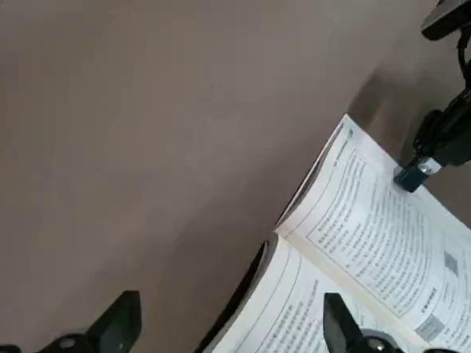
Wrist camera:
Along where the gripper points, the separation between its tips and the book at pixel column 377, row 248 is 12.4cm.
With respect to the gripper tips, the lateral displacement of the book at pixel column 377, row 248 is 12.1cm right.
